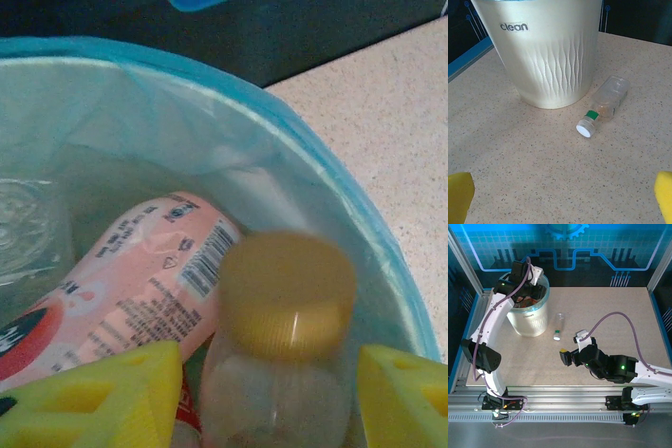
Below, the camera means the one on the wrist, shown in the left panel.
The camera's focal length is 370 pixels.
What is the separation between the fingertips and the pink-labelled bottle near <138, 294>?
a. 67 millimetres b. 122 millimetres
a
